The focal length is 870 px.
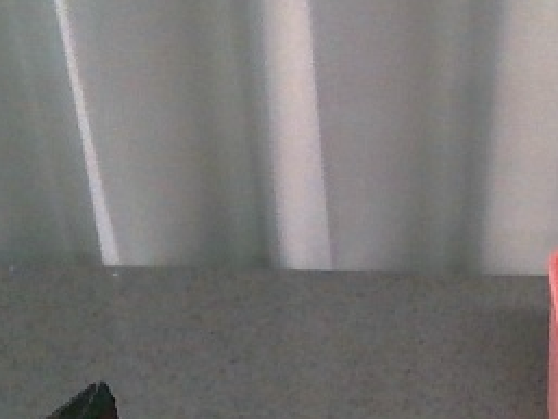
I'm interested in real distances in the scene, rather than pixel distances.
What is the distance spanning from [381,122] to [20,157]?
0.285 metres

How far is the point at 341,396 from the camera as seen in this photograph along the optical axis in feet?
1.752

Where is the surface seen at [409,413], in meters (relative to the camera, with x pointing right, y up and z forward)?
(0.079, -0.123, 0.514)

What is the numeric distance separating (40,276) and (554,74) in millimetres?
409

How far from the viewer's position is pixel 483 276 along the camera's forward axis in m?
0.641

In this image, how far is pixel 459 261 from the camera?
26.10 inches

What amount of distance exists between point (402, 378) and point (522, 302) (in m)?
0.122

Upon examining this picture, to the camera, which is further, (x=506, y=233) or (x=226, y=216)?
(x=226, y=216)

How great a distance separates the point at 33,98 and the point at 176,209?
134 mm

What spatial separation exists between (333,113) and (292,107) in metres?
0.029

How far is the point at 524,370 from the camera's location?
0.539 meters

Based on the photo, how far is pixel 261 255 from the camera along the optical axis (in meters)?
0.709

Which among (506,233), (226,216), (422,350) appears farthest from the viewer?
(226,216)

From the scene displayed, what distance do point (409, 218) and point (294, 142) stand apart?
0.107 meters

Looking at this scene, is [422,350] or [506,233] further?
[506,233]

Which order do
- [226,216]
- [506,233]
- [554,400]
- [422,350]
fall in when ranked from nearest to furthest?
[554,400], [422,350], [506,233], [226,216]

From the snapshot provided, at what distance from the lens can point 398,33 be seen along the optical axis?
57.8 centimetres

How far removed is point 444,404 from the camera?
51.9 centimetres

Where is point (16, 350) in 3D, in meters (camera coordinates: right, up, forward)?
(-0.173, -0.095, 0.604)

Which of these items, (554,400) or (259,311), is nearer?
(554,400)

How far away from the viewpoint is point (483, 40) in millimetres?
569

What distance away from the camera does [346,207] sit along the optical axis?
642mm

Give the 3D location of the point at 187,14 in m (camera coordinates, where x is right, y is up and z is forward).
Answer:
(-0.061, 0.135, 0.614)
